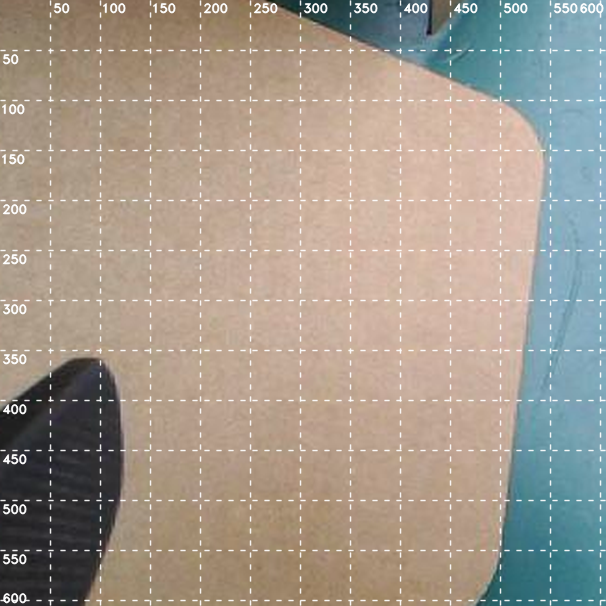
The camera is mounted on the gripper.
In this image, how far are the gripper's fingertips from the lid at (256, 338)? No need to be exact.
Around 105 millimetres to the lid at (256, 338).
